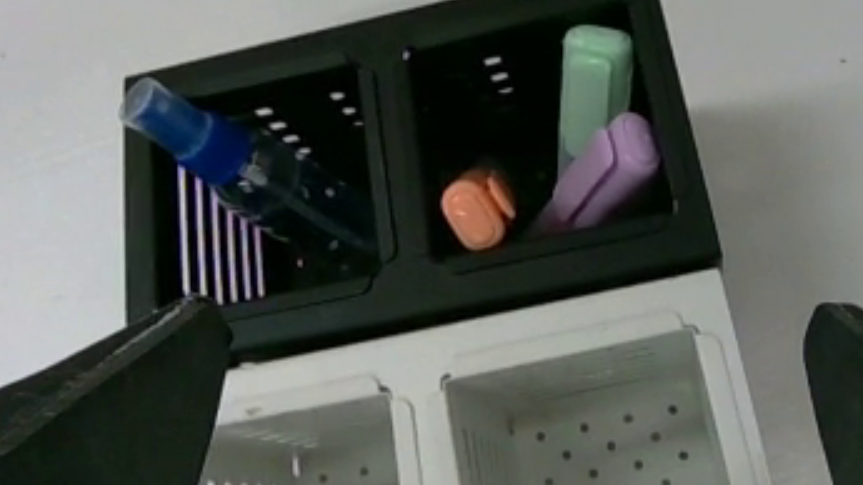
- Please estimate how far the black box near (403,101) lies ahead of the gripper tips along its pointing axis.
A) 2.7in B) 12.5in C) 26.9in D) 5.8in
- D)
